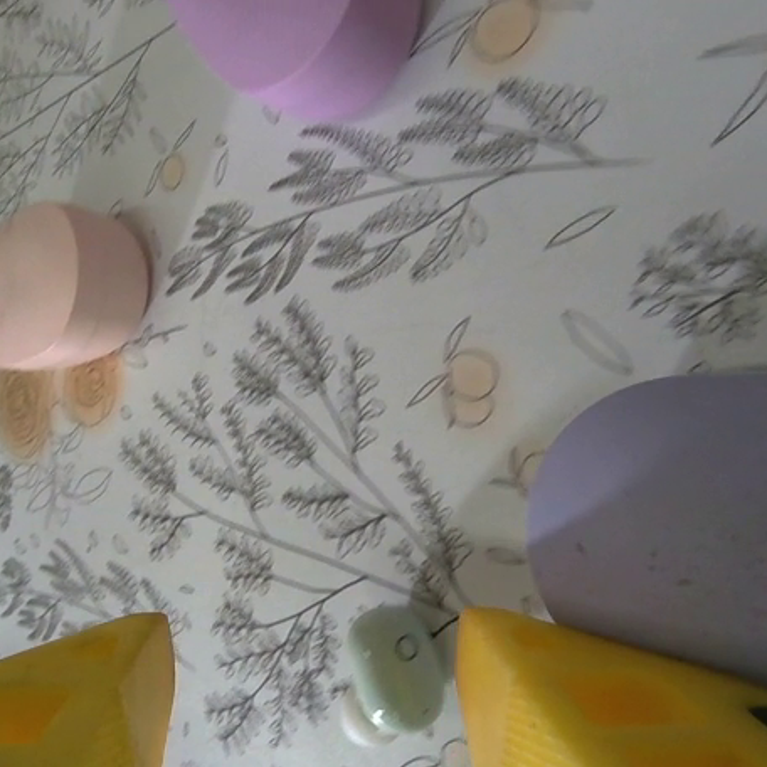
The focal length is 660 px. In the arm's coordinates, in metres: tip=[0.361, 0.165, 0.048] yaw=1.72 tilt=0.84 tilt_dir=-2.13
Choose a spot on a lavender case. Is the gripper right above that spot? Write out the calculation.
Lavender case: pixel (708, 510)
Going straight down, the gripper lands at: (439, 595)
Offset right in the picture ≈ 0.049 m
Offset up in the picture ≈ 0.020 m
Picture right, in the arm's axes = (cos(yaw), sin(yaw)) = (cos(1.72), sin(1.72)) = (-0.149, 0.989)
Picture up, in the arm's axes = (-sin(yaw), cos(yaw)) = (-0.989, -0.149)
Move = offset right × picture right + offset up × picture up = 0.049 × (-0.149, 0.989) + 0.020 × (-0.989, -0.149) = (-0.027, 0.045) m
Target = tip + move = (0.361, 0.165) + (-0.027, 0.045) = (0.334, 0.210) m
Distance to move = √((-0.027)² + 0.045²) = 0.052 m
Lined up (within 0.02 m)? 0.052 ≥ 0.02, so no
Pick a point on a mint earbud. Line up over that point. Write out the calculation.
Mint earbud: pixel (394, 668)
Going straight down, the gripper lands at: (439, 595)
Offset right in the picture ≈ -0.001 m
Offset up in the picture ≈ -0.010 m
Picture right, in the arm's axes = (cos(yaw), sin(yaw)) = (cos(1.72), sin(1.72)) = (-0.149, 0.989)
Picture up, in the arm's axes = (-sin(yaw), cos(yaw)) = (-0.989, -0.149)
Move = offset right × picture right + offset up × picture up = -0.001 × (-0.149, 0.989) + (-0.010) × (-0.989, -0.149) = (0.010, 0.001) m
Target = tip + move = (0.361, 0.165) + (0.010, 0.001) = (0.371, 0.166) m
Distance to move = √(0.010² + 0.001²) = 0.010 m
Lined up before the move (within 0.02 m)? 0.010 < 0.02, so yes
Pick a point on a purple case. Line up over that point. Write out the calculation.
Purple case: pixel (295, 41)
Going straight down, the gripper lands at: (439, 595)
Offset right in the picture ≈ -0.007 m
Offset up in the picture ≈ 0.096 m
Picture right, in the arm's axes = (cos(yaw), sin(yaw)) = (cos(1.72), sin(1.72)) = (-0.149, 0.989)
Picture up, in the arm's axes = (-sin(yaw), cos(yaw)) = (-0.989, -0.149)
Move = offset right × picture right + offset up × picture up = -0.007 × (-0.149, 0.989) + 0.096 × (-0.989, -0.149) = (-0.094, -0.021) m
Target = tip + move = (0.361, 0.165) + (-0.094, -0.021) = (0.267, 0.144) m
Distance to move = √((-0.094)² + (-0.021)²) = 0.096 m
Lined up before the move (within 0.02 m)? 0.096 ≥ 0.02, so no
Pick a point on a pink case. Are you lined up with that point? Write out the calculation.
Pink case: pixel (61, 283)
Going straight down, the gripper lands at: (439, 595)
Offset right in the picture ≈ -0.083 m
Offset up in the picture ≈ 0.068 m
Picture right, in the arm's axes = (cos(yaw), sin(yaw)) = (cos(1.72), sin(1.72)) = (-0.149, 0.989)
Picture up, in the arm's axes = (-sin(yaw), cos(yaw)) = (-0.989, -0.149)
Move = offset right × picture right + offset up × picture up = -0.083 × (-0.149, 0.989) + 0.068 × (-0.989, -0.149) = (-0.055, -0.092) m
Target = tip + move = (0.361, 0.165) + (-0.055, -0.092) = (0.306, 0.073) m
Distance to move = √((-0.055)² + (-0.092)²) = 0.107 m
Lined up (within 0.02 m)? 0.107 ≥ 0.02, so no
